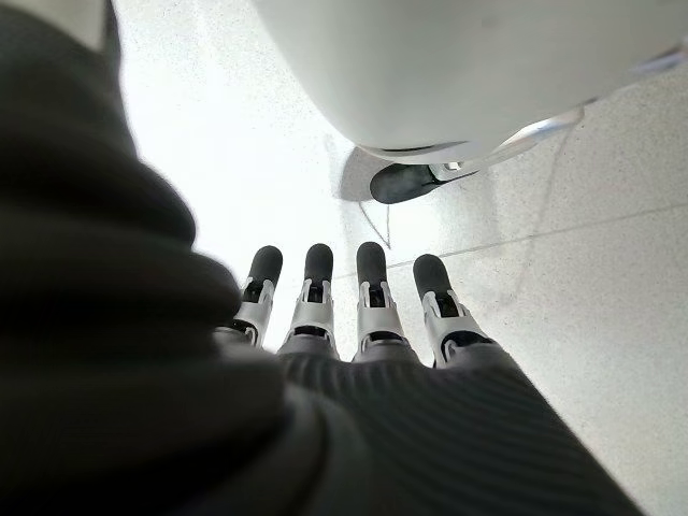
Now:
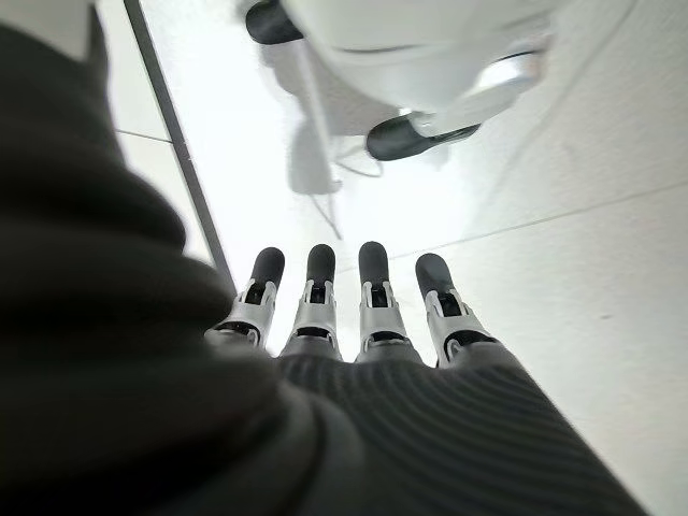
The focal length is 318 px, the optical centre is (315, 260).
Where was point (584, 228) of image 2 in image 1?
[482, 266]
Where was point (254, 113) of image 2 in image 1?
[183, 149]
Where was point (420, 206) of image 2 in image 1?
[331, 239]
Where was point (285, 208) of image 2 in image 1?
[211, 235]
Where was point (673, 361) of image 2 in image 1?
[584, 405]
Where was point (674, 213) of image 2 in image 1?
[574, 254]
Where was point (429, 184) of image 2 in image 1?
[338, 218]
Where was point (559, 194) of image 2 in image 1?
[457, 232]
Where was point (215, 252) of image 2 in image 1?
hidden
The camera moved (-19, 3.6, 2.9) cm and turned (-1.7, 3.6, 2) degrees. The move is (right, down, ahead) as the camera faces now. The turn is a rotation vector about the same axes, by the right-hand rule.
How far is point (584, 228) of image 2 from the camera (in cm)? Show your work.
Same point in image 1: (482, 266)
Lens distortion: small
With the camera's turn undone = (482, 266) rotated by (1.7, -3.6, -2) degrees = (457, 251)
Disparity in x = 457 - 584 = -127 px
Pixels from centre = 457 - 315 = 142 px
Depth = (focal length * move right - pixels from centre * move ahead) / disparity = (318 * (-19) - 142 * 2.9) / (-127) = (-6042 - 411.8) / (-127) = -6453.8 / (-127) = 50.8 cm
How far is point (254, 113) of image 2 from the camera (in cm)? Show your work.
Same point in image 1: (183, 149)
Lens distortion: small
With the camera's turn undone = (183, 149) rotated by (1.7, -3.6, -2) degrees = (153, 140)
Disparity in x = 153 - 254 = -101 px
Pixels from centre = 153 - 315 = -162 px
Depth = (focal length * move right - pixels from centre * move ahead) / disparity = (318 * (-19) - (-162) * 2.9) / (-101) = (-6042 - (-469.8)) / (-101) = -5572.2 / (-101) = 55.2 cm
